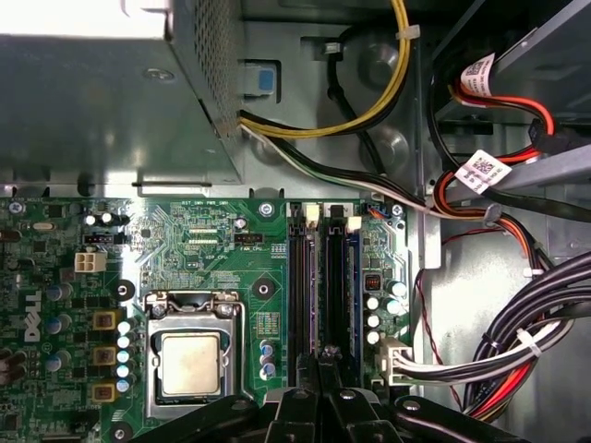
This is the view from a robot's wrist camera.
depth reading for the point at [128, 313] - 7.6 in
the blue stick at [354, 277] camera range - 7.4 in
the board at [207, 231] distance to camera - 7.8 in
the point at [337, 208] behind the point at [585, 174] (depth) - 3.4 in
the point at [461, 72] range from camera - 6.4 in
